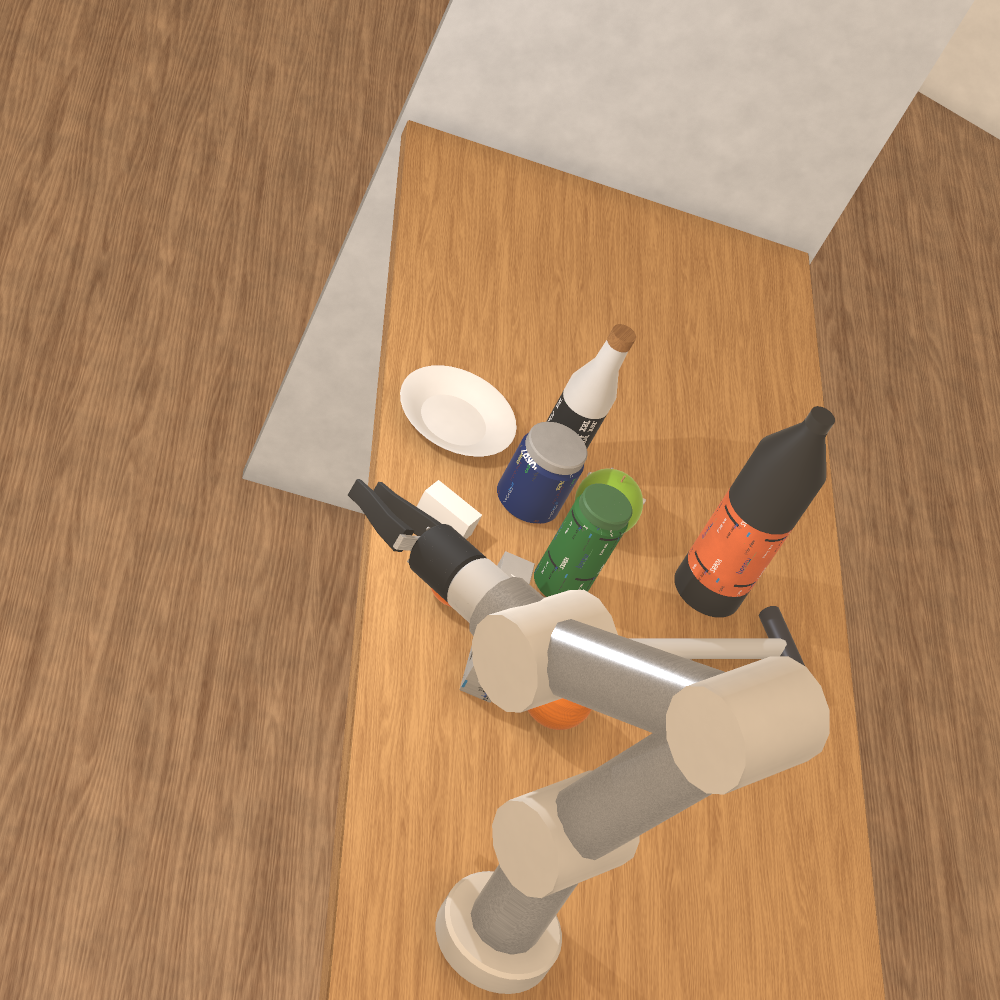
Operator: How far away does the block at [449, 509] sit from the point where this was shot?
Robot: 2.76 m
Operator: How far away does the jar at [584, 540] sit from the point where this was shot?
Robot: 2.70 m
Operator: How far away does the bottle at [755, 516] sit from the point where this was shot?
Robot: 2.75 m
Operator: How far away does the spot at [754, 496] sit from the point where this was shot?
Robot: 2.73 m
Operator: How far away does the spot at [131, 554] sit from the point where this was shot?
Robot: 3.62 m
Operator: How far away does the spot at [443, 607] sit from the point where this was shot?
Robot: 2.70 m
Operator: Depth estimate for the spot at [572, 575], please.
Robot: 2.74 m
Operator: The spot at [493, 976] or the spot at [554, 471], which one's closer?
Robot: The spot at [493, 976]
